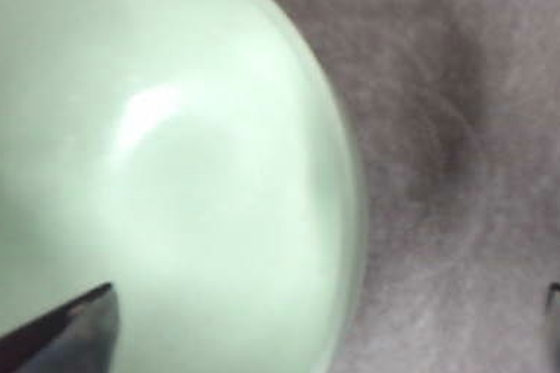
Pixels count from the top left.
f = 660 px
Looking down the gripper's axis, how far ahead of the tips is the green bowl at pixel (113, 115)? 8.0 cm
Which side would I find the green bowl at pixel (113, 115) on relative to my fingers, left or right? left
